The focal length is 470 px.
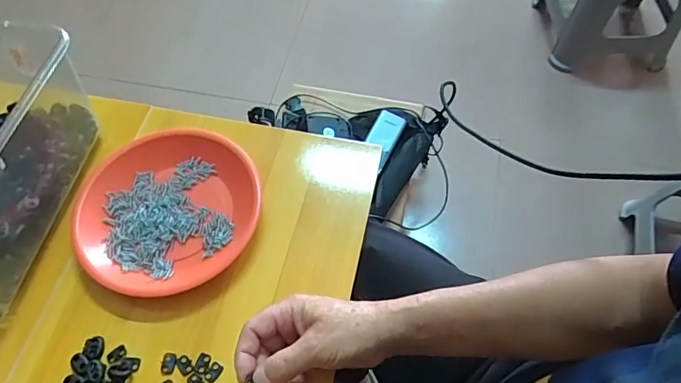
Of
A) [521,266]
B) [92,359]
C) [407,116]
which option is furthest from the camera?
[521,266]

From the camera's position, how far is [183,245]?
0.505 m

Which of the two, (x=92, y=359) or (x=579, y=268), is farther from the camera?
(x=92, y=359)

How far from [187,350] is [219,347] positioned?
30 millimetres

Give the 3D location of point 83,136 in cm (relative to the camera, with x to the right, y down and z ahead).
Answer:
(-29.3, -6.3, 54.0)

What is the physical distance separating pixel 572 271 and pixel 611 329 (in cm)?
5.2

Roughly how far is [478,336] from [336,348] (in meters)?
0.122

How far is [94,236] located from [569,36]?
4.060 feet

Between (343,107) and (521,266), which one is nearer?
(343,107)

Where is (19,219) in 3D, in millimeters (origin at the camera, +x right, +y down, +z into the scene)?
(-316, 27, 466)

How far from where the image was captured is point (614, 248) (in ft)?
3.874

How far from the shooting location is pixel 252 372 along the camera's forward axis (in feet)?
1.281

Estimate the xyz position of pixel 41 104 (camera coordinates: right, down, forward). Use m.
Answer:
(-0.356, -0.103, 0.564)

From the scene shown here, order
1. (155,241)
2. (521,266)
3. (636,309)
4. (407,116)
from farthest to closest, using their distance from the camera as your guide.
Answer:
(521,266), (407,116), (155,241), (636,309)

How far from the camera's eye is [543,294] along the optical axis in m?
0.394

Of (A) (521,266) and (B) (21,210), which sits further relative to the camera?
(A) (521,266)

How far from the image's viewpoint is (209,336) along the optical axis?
46.0 centimetres

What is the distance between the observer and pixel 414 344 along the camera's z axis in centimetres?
40.2

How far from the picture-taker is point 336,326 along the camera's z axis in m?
0.383

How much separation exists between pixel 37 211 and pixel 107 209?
0.066 metres

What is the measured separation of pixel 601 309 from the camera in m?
0.380

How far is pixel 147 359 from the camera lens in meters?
0.450
